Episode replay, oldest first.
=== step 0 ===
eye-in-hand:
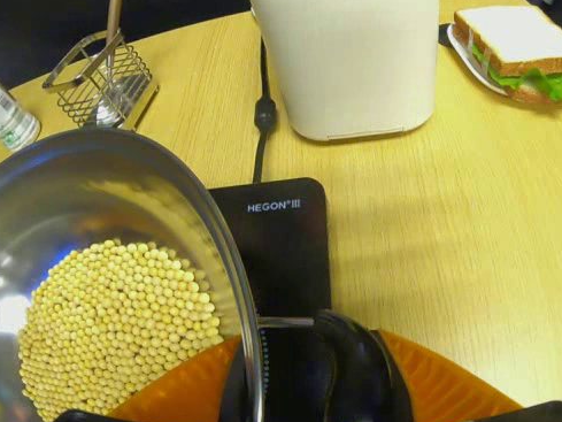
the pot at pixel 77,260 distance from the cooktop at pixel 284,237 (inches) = 6
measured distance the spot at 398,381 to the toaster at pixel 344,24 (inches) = 8
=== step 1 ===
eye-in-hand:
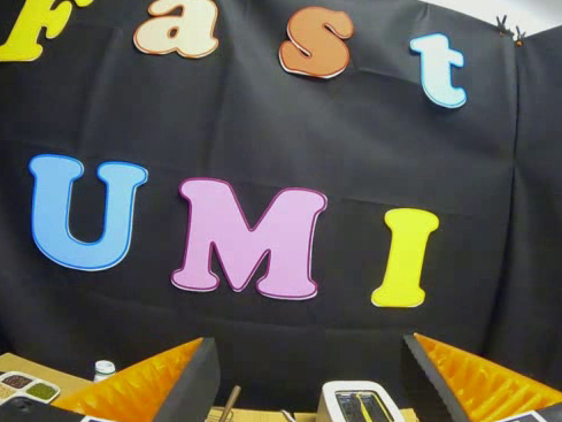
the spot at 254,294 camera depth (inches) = 37
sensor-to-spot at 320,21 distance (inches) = 40
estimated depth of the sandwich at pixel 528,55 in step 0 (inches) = 9
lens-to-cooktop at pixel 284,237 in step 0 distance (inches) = 9
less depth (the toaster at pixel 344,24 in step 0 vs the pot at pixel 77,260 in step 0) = toaster
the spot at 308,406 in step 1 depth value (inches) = 37
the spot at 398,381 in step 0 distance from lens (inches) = 4
